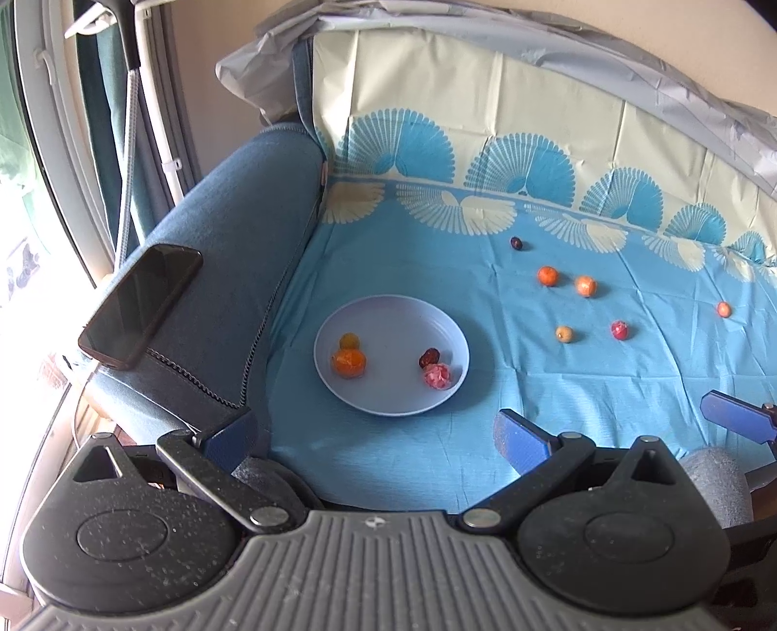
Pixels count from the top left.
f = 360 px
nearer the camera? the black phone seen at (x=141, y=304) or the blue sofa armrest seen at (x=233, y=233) The black phone.
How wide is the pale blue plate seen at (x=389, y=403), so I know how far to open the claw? 19.8 centimetres.
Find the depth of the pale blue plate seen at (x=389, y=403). 42.0 centimetres.
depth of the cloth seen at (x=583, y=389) 43.9 centimetres.
